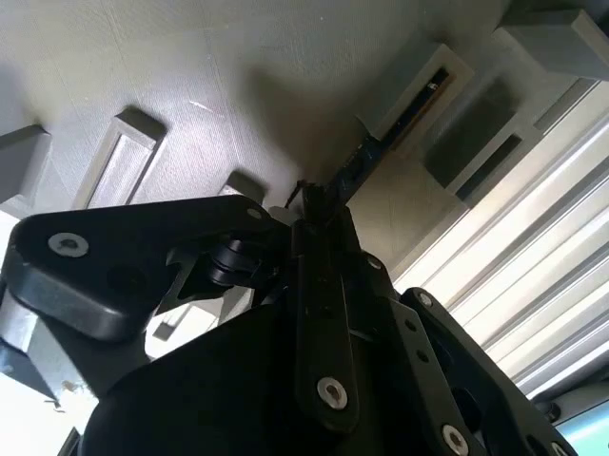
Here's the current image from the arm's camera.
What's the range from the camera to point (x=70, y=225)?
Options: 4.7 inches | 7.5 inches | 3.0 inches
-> 3.0 inches
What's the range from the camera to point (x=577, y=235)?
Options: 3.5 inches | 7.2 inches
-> 7.2 inches
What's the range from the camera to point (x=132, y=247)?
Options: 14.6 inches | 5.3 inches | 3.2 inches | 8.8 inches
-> 3.2 inches
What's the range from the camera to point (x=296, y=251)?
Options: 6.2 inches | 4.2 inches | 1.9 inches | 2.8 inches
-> 4.2 inches
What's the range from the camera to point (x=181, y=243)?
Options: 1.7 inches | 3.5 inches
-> 3.5 inches
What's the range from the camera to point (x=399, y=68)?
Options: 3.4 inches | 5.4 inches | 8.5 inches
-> 5.4 inches
